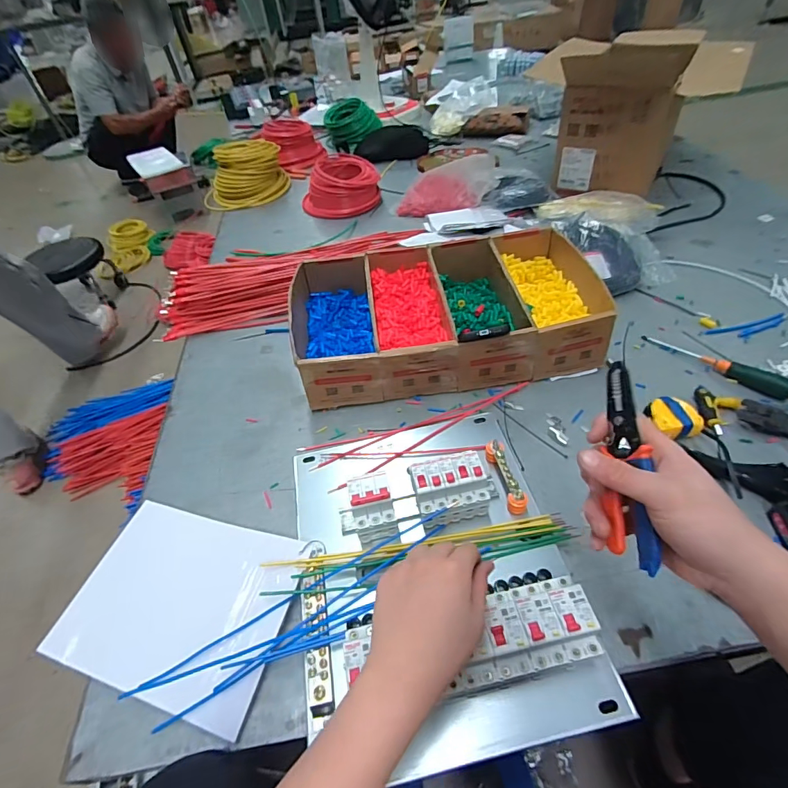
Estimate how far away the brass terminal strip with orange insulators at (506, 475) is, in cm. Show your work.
Endpoints: (491, 441), (522, 515)
Physical size ~ 11.1 cm
Apparent size = sqrt((522 - 491)**2 + (515 - 441)**2) = 80 px
Focal length ~ 430 px
Distance = focal length * physical size / apparent size = 430 * 11.1 / 80 = 59.7 cm
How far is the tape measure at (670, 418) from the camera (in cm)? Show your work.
Endpoints: (655, 398), (694, 436)
Physical size ~ 8.1 cm
Apparent size = sqrt((694 - 655)**2 + (436 - 398)**2) = 54 px
Distance = focal length * physical size / apparent size = 430 * 8.1 / 54 = 64.5 cm
